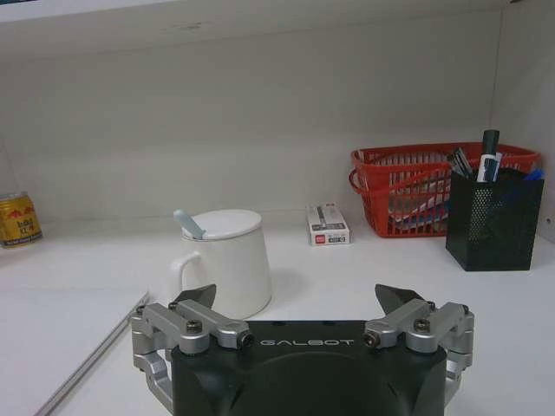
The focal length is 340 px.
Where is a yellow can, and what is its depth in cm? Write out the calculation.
Position in the image: (18, 218)
Edges: (21, 191), (21, 244)
Span in pixels = 244 − 191 = 53 px
Physical span ≈ 9.5 cm
Distance from the camera = focal length × physical span / span in pixels = 340 × 9.5 / 53 = 60.9 cm
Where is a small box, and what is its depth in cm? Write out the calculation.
Position in the image: (328, 226)
Edges: (306, 226), (346, 223)
Span in pixels = √((346 − 306)² + (226 − 223)²) = 40 px
Physical span ≈ 6.2 cm
Distance from the camera = focal length × physical span / span in pixels = 340 × 6.2 / 40 = 52.7 cm
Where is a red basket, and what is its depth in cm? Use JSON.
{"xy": [416, 186], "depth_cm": 47.3}
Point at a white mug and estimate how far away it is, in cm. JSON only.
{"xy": [225, 259], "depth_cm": 32.9}
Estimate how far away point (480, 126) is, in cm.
60.6
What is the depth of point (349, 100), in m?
0.613
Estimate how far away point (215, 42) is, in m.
0.603
